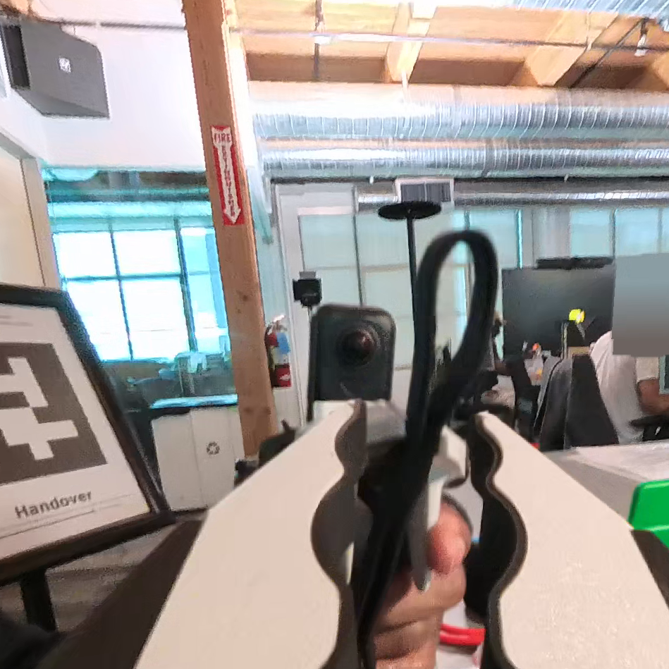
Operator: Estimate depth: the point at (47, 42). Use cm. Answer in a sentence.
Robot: The range from the camera to the point at (47, 42) is 422.3 cm.
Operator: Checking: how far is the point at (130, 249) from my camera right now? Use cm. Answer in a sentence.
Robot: Relative to the camera, the point at (130, 249) sits at a depth of 532.3 cm.
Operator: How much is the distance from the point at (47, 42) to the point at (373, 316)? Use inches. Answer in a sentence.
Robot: distance from the point at (47, 42) to the point at (373, 316) is roughly 179.1 in
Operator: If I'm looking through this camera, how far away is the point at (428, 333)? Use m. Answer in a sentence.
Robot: The point at (428, 333) is at a depth of 0.146 m.
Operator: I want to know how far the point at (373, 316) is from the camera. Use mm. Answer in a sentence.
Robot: In this image, the depth of the point at (373, 316) is roughly 309 mm.
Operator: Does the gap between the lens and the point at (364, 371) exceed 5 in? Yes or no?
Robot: yes
